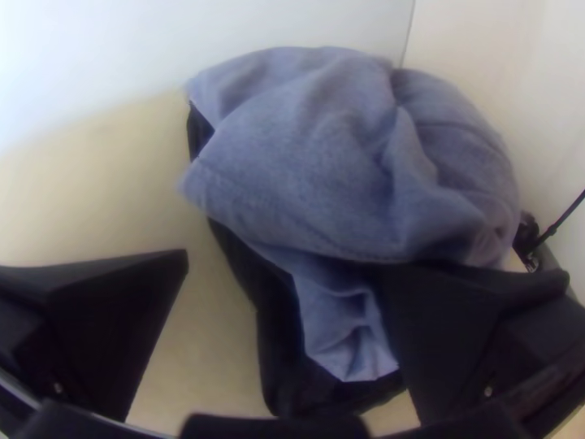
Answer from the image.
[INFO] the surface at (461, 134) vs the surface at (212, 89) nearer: surface at (461, 134)
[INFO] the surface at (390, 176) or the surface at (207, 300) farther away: surface at (207, 300)
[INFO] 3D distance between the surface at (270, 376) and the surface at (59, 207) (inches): 8.6
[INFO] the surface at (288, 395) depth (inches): 4.2
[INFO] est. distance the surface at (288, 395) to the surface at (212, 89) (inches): 6.8
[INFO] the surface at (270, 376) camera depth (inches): 4.5
